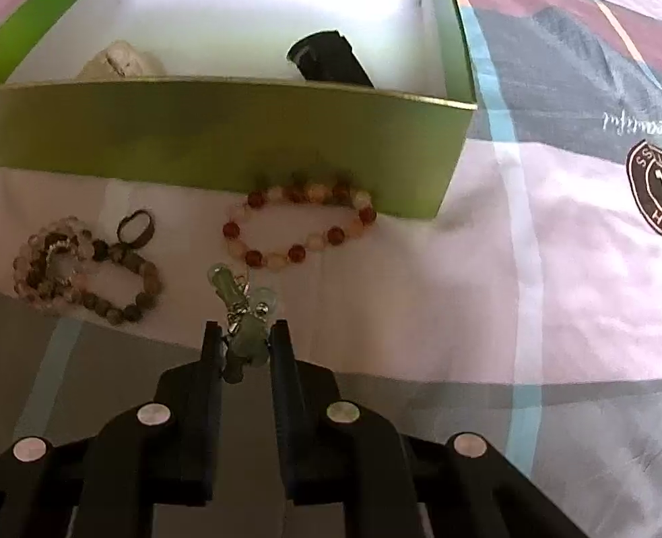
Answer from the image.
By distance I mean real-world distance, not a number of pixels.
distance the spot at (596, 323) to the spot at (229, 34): 291 mm
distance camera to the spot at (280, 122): 148 mm
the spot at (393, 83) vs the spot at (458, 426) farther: the spot at (393, 83)
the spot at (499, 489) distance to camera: 65 mm
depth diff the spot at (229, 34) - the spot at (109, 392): 102 mm
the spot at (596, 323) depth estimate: 172 mm
